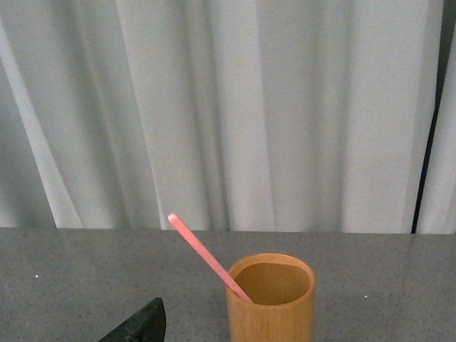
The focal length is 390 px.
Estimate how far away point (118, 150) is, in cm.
64.9
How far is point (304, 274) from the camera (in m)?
0.36
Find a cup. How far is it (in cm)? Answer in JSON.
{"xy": [271, 329], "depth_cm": 31.9}
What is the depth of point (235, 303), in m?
0.32
